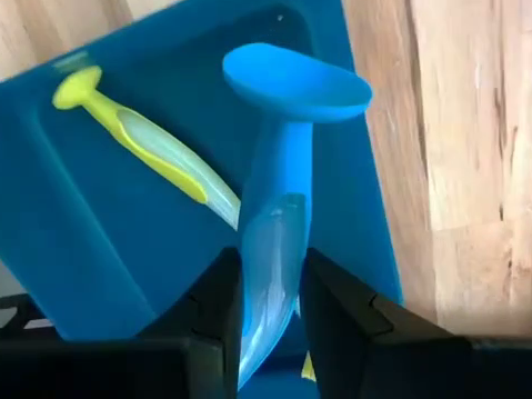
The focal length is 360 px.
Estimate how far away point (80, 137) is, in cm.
22.0
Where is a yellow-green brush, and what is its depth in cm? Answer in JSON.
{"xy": [150, 139], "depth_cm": 19.0}
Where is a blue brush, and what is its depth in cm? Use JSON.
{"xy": [283, 176], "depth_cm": 8.8}
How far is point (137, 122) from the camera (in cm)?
19.0
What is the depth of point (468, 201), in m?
0.205
